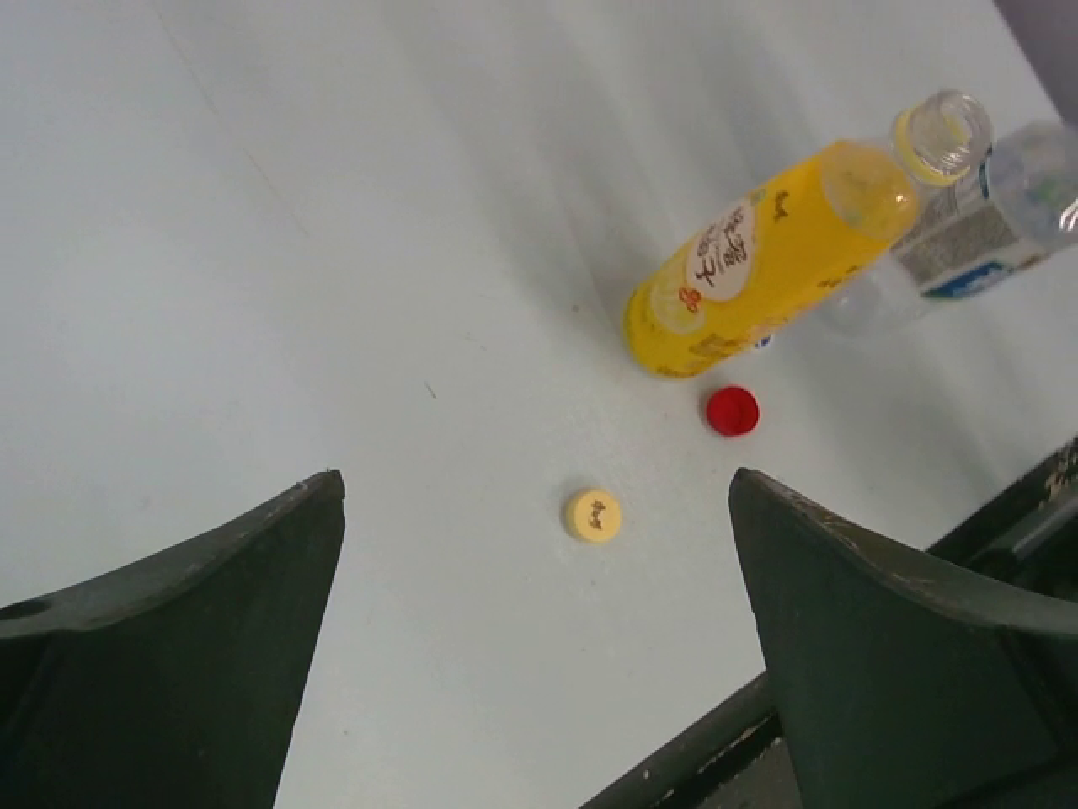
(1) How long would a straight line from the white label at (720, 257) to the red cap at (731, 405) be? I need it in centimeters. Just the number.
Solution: 13.2
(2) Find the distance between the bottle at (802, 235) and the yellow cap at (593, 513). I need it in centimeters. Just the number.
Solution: 18.4
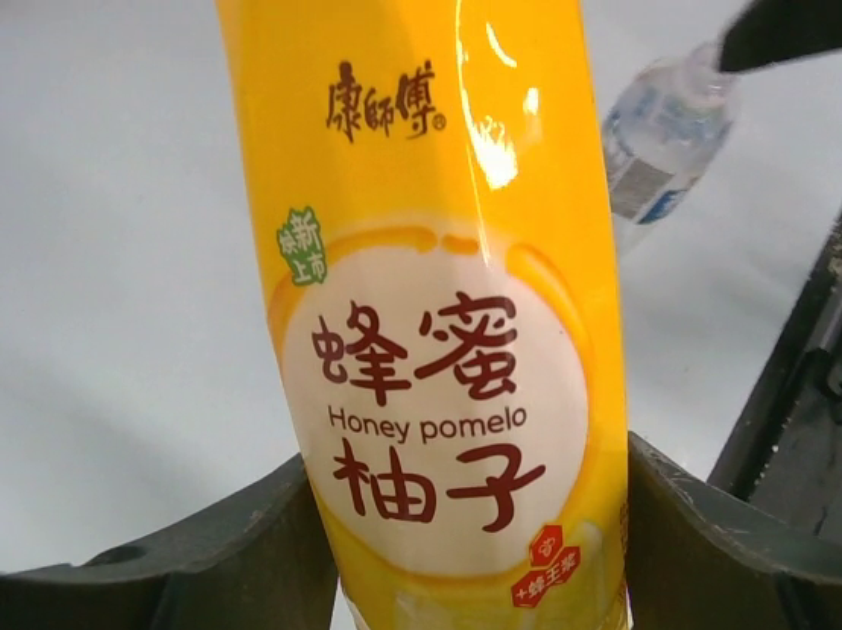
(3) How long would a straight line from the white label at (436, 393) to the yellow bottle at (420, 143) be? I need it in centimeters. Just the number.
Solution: 3.2
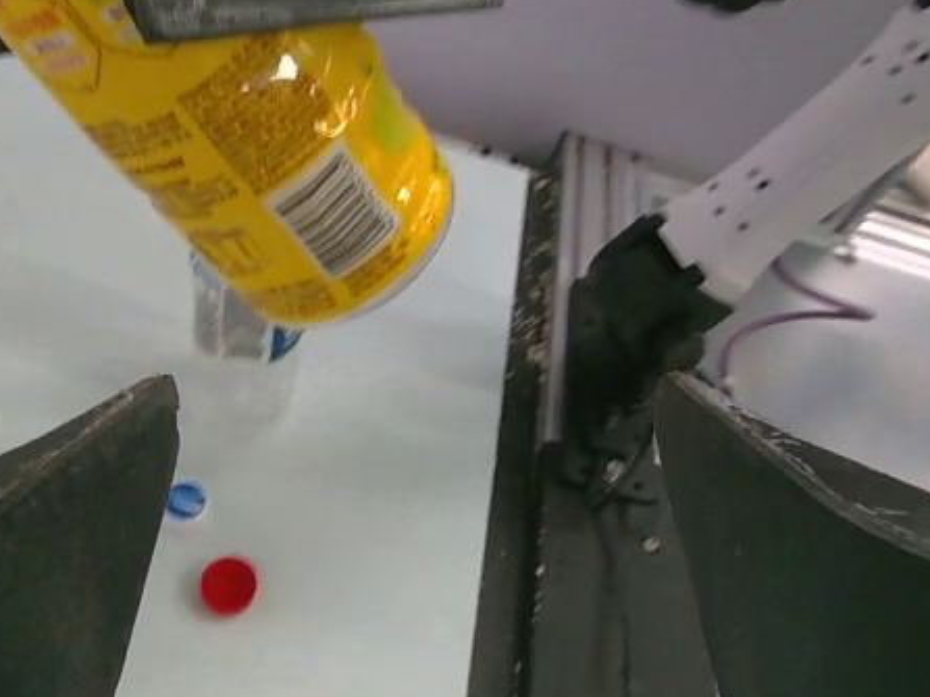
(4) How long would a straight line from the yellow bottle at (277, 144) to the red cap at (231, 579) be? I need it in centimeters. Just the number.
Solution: 35.4
